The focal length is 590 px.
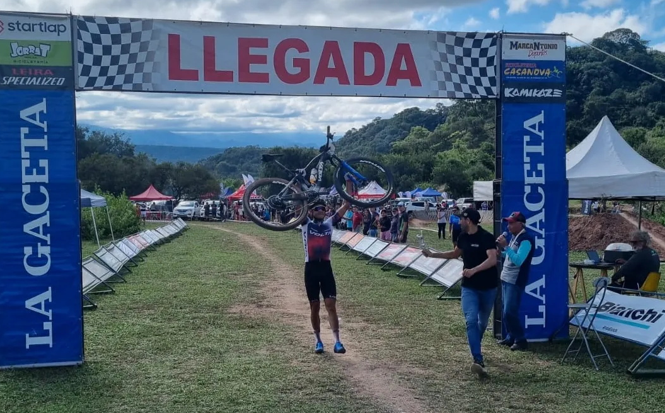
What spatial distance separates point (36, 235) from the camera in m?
6.81

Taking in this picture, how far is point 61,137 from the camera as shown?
270 inches

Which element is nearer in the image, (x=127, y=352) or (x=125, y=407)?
(x=125, y=407)

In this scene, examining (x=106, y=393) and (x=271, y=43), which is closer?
(x=106, y=393)

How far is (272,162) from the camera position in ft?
26.7

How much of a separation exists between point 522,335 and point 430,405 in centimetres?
268

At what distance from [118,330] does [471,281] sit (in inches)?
204

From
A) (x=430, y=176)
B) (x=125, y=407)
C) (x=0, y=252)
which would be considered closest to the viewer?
(x=125, y=407)

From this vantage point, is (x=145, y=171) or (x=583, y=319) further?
(x=145, y=171)

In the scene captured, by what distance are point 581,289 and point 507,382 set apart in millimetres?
6584

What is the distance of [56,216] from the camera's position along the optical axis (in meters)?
6.87

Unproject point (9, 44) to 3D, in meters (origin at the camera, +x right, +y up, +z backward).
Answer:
(-3.73, 1.87, -6.72)

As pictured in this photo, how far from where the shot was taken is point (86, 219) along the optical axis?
91.4 ft

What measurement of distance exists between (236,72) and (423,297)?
624 cm

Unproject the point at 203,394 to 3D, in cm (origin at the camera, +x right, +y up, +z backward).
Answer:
(-129, -187, -588)

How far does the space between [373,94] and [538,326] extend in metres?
3.86

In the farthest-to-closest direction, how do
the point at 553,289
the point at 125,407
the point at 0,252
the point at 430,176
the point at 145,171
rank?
the point at 145,171, the point at 430,176, the point at 553,289, the point at 0,252, the point at 125,407

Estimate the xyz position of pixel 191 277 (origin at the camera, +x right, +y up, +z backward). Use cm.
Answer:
(-341, -173, -1432)

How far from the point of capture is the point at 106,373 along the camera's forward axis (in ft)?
21.6

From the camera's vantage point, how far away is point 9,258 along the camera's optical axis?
265 inches

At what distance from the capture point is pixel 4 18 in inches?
263

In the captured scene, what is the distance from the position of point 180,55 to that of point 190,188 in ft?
208

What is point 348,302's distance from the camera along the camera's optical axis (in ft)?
36.6
